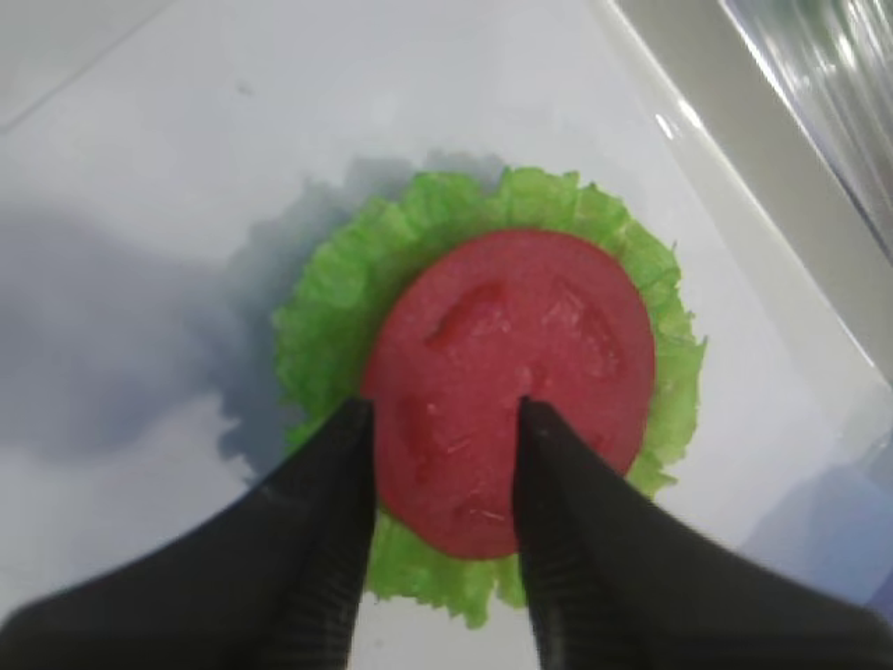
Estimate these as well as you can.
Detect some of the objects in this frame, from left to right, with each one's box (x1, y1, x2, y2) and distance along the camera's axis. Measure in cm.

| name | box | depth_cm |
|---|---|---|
| green lettuce leaf | [273, 168, 705, 628] | 15.2 |
| red tomato slice | [363, 230, 654, 560] | 14.5 |

